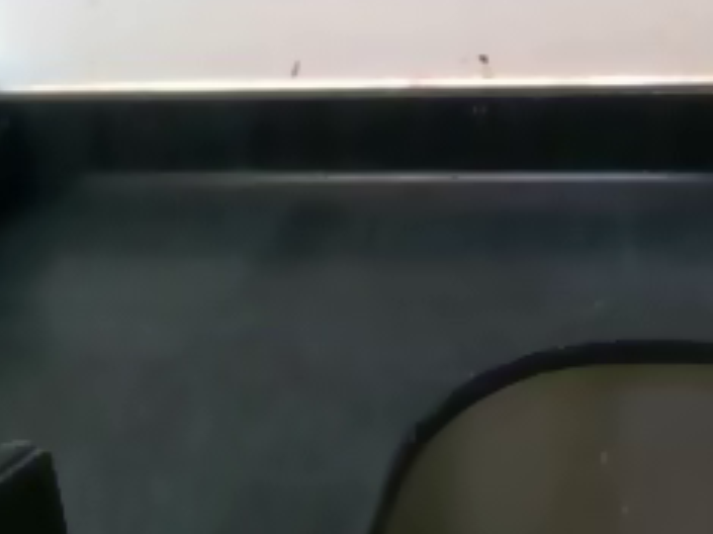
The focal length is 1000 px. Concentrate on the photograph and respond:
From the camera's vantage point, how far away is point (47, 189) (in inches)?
22.16

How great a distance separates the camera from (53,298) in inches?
18.41

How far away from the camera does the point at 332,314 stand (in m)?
0.420

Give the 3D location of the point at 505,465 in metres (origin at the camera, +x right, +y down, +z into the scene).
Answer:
(0.057, 0.074, 0.375)

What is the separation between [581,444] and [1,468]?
1.017ft

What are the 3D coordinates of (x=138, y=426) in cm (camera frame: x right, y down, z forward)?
(-7.5, 5.6, 38.2)

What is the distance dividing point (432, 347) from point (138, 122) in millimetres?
237

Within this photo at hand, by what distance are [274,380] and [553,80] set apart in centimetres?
20.8

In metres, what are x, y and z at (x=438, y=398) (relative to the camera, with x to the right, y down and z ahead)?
(0.031, 0.047, 0.365)

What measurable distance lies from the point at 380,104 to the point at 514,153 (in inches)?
2.83

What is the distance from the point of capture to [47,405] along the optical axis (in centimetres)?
40.3

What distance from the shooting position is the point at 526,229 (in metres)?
0.454

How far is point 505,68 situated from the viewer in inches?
19.30

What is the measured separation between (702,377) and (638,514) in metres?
0.064

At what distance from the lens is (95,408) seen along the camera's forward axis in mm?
395

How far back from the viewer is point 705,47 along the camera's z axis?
1.498 ft

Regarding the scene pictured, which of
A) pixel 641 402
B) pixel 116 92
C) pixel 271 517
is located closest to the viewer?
pixel 271 517

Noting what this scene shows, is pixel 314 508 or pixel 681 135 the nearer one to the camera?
pixel 314 508

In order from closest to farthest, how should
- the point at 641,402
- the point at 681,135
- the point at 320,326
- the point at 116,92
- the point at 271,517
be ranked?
the point at 271,517, the point at 641,402, the point at 320,326, the point at 681,135, the point at 116,92

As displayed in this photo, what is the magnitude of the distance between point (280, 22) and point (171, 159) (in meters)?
0.097

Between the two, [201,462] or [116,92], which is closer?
[201,462]

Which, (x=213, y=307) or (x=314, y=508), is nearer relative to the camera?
(x=314, y=508)

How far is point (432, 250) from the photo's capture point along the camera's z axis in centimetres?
45.2
